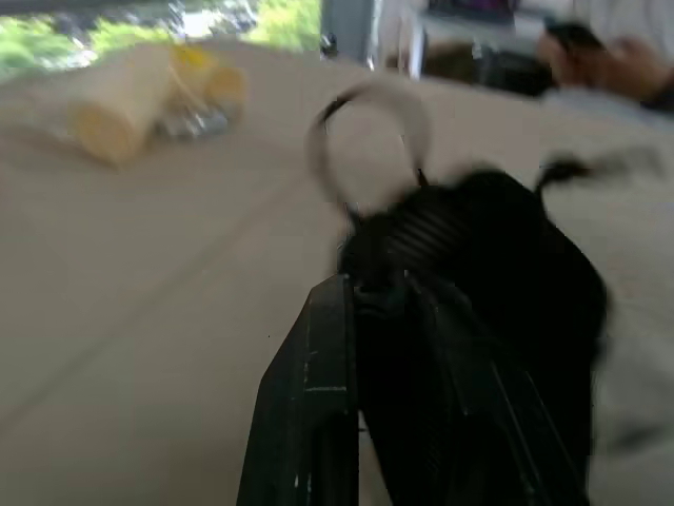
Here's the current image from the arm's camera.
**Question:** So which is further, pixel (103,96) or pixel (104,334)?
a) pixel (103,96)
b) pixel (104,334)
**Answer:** a) pixel (103,96)

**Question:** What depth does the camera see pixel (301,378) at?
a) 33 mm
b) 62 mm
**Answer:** b) 62 mm

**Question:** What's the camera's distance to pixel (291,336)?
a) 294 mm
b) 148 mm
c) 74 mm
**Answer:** c) 74 mm

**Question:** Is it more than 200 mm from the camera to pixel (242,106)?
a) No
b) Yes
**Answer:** b) Yes

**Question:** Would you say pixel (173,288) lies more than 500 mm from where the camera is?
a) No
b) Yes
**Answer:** a) No

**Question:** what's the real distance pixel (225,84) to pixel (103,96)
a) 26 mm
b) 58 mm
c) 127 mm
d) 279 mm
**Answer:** c) 127 mm

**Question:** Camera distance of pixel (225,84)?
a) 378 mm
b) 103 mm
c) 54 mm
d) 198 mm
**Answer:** a) 378 mm

